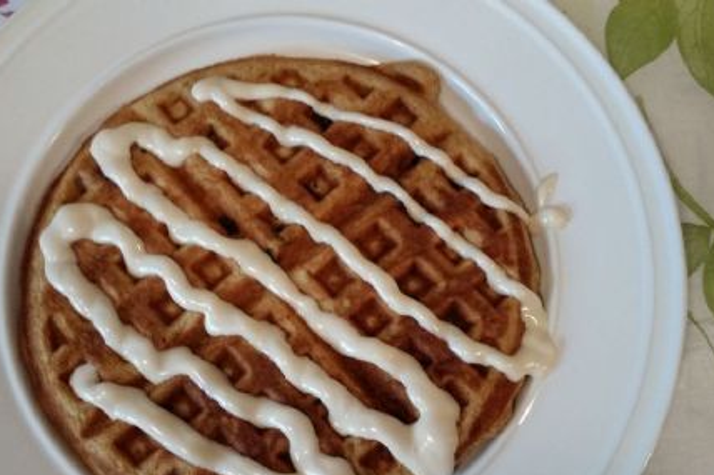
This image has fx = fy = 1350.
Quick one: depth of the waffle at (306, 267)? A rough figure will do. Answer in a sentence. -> The distance between the lens and the waffle at (306, 267) is 44 centimeters.
